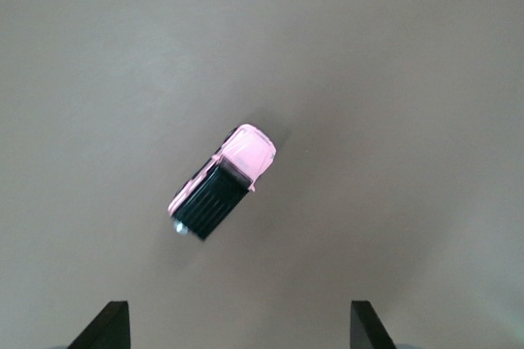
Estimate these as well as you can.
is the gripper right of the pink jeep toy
yes
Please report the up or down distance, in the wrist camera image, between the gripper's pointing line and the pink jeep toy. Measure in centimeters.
up by 3.0 centimetres
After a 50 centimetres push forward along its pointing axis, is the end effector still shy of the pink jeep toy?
no
